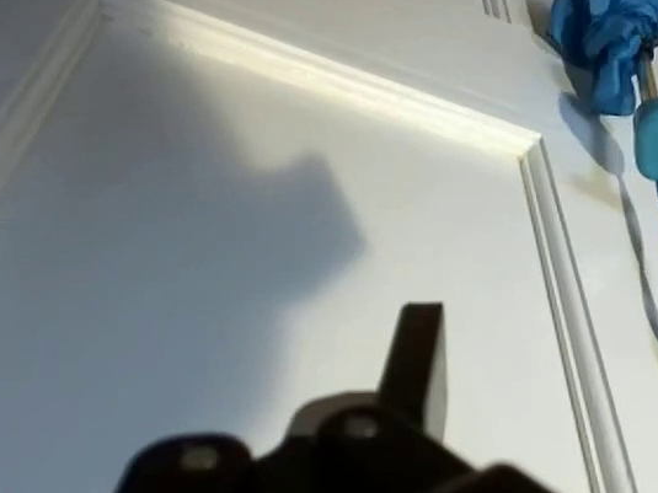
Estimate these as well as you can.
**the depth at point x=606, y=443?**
about 37.4 cm

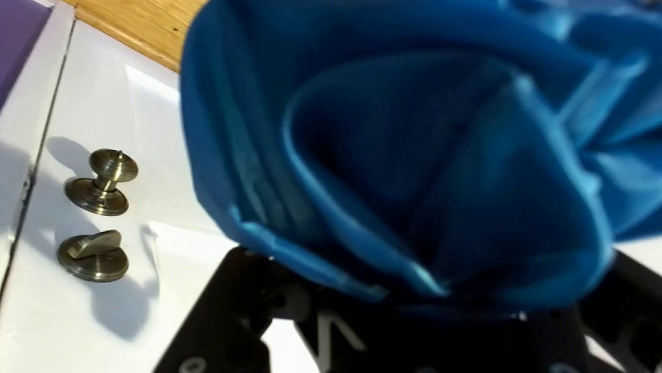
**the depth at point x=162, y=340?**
about 36.2 cm

